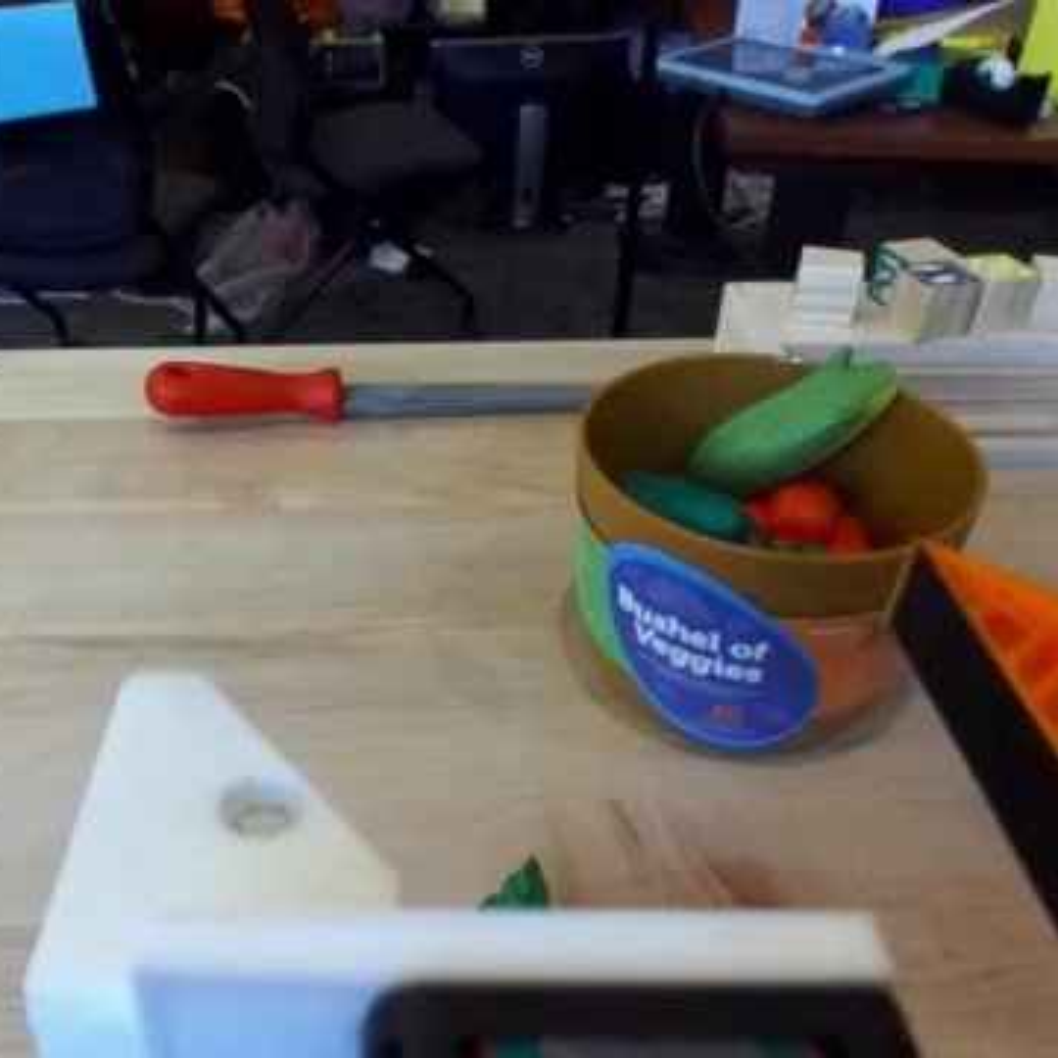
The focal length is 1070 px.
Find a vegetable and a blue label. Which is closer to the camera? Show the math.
Vegetable: pixel (771, 442), depth ≈ 40.7 cm
Blue label: pixel (727, 674), depth ≈ 35.7 cm
Depths: 35.7 < 40.7
Answer: blue label
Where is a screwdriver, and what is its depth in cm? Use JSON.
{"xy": [198, 392], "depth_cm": 56.7}
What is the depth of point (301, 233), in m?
2.893
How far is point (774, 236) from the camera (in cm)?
153.3
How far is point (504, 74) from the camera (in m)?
3.013
